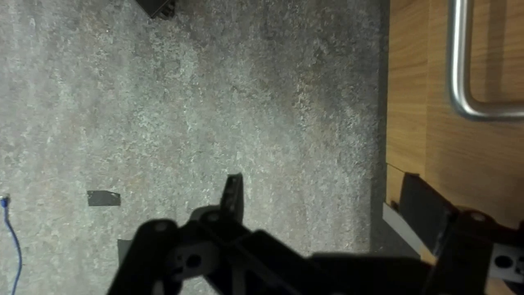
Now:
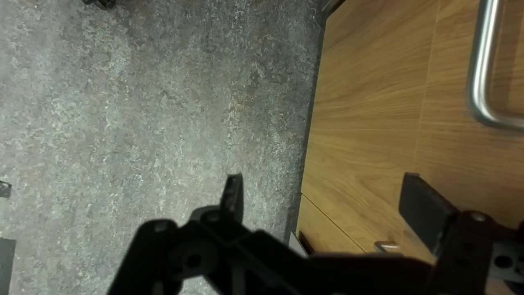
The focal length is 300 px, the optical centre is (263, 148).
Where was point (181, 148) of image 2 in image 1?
[259, 138]
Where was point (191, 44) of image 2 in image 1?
[251, 35]
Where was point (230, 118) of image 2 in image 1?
[300, 100]
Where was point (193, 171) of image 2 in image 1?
[273, 157]
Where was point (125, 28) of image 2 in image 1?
[188, 33]
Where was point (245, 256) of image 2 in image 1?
on the gripper
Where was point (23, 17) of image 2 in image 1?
[99, 43]
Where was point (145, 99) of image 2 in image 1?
[217, 98]
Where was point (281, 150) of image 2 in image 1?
[356, 123]
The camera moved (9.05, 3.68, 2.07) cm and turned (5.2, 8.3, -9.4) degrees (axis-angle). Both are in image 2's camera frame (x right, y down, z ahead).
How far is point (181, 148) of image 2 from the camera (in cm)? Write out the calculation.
In image 1: (259, 138)
Lens distortion: small
Without the rotation = (259, 138) rotated by (-5.2, -8.3, 9.4) degrees = (215, 161)
Disparity in x = 215 - 181 = 34 px
Pixels from centre = 215 - 263 = -48 px
Depth = (focal length · move right - pixels from centre · move ahead) / disparity = (300 · 9.05 - (-48) · 2.07) / 34 = (2715 - (-99.36)) / 34 = 2814.36 / 34 = 82.8 cm
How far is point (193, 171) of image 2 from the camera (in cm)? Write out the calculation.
In image 1: (273, 157)
Lens distortion: small
Without the rotation = (273, 157) rotated by (-5.2, -8.3, 9.4) degrees = (226, 182)
Disparity in x = 226 - 193 = 33 px
Pixels from centre = 226 - 263 = -37 px
Depth = (focal length · move right - pixels from centre · move ahead) / disparity = (300 · 9.05 - (-37) · 2.07) / 33 = (2715 - (-76.59)) / 33 = 2791.59 / 33 = 84.6 cm
